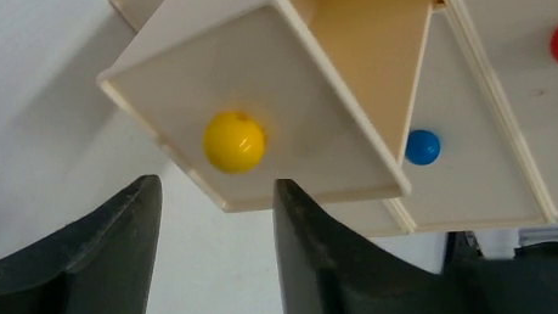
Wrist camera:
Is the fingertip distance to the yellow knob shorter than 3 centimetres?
yes

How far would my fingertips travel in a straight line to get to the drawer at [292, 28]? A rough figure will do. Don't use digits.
six centimetres

